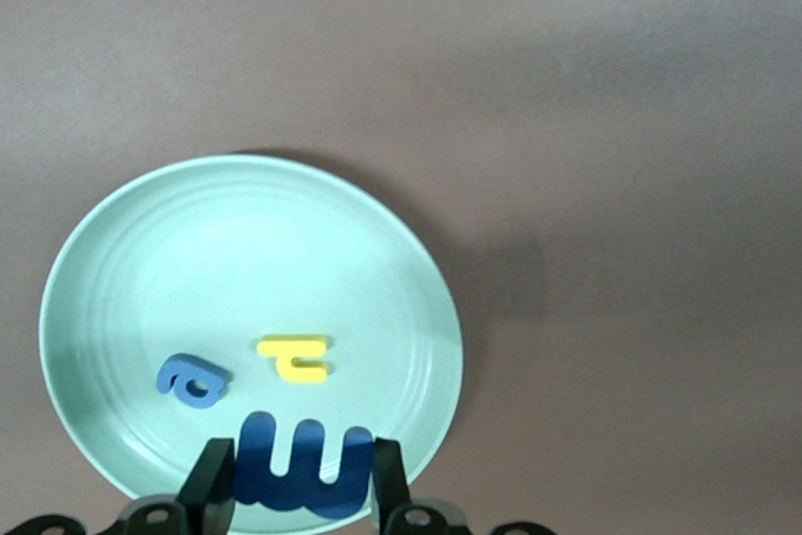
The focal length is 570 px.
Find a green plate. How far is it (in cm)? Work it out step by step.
Location: (210, 255)
Edges: (40, 334), (453, 309)
Size in pixels = sqrt((453 - 40)**2 + (334 - 309)**2) = 414 px
Real size ~ 19.2 cm
Depth = focal length * real size / size in pixels = 570 * 19.2 / 414 = 26.4 cm
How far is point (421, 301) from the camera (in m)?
0.264
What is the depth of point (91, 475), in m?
0.325
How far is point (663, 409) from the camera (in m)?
0.294
